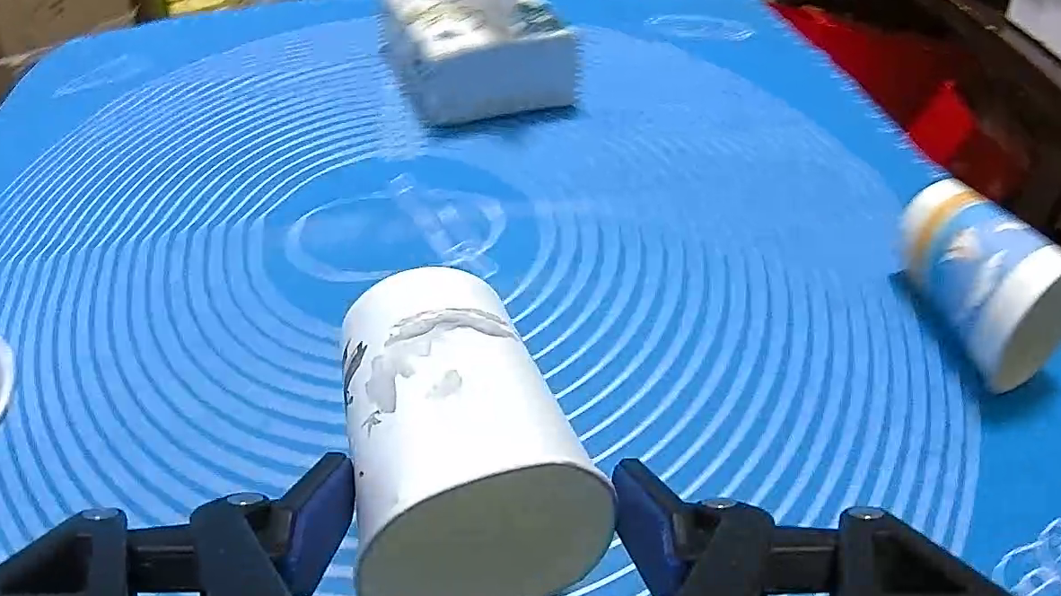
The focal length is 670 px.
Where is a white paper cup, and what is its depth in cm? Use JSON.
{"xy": [460, 433], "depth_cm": 12.8}
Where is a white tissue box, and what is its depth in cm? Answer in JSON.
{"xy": [482, 52], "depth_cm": 33.3}
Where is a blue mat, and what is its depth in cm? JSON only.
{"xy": [666, 227], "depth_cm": 30.0}
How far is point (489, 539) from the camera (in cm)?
12.8
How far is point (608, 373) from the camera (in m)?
0.242
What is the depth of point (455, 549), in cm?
12.7
